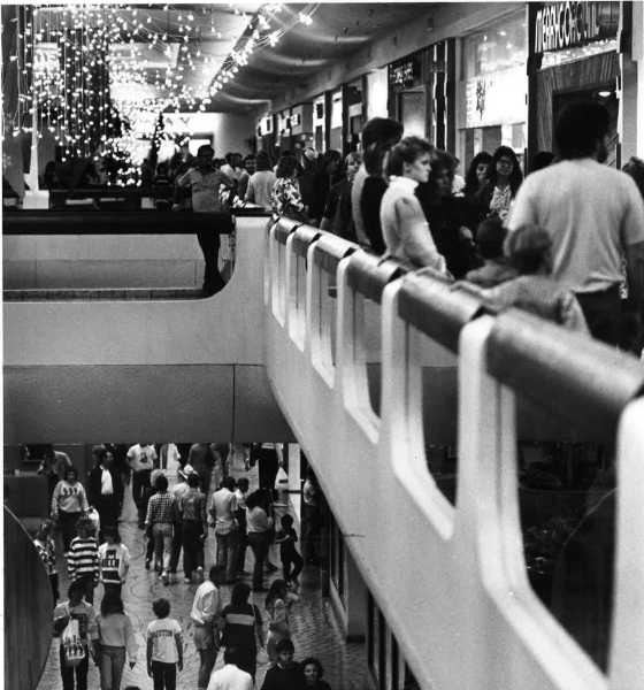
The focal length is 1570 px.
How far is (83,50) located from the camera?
3409 centimetres

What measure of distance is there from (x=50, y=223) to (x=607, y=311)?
39.8ft

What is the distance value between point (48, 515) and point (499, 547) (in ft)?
72.7

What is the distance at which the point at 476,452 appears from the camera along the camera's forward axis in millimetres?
3643

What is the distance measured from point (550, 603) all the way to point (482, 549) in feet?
2.09

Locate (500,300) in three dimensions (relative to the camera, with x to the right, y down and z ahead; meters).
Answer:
(0.42, -0.10, 3.71)

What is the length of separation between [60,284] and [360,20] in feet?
56.8

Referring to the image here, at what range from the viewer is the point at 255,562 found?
22469 mm

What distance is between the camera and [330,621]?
72.6ft

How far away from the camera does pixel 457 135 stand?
27.6m

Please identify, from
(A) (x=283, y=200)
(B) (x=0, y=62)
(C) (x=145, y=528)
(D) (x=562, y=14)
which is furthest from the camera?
(C) (x=145, y=528)

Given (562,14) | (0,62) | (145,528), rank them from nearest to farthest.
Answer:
(0,62) → (562,14) → (145,528)

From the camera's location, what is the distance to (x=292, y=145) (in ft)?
177

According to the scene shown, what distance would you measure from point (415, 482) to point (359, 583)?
624 inches

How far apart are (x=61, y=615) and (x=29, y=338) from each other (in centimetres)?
530

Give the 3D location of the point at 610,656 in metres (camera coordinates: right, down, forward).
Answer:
(0.44, 0.48, 2.42)

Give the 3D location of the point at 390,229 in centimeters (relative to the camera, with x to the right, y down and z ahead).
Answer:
(29, -49, 665)

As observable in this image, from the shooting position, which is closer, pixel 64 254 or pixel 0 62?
pixel 0 62

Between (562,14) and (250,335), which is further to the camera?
(562,14)

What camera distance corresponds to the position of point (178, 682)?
18.4 meters

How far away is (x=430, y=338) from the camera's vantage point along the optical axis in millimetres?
4523

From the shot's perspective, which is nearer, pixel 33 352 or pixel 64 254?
pixel 33 352

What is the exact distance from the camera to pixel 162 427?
49.5ft
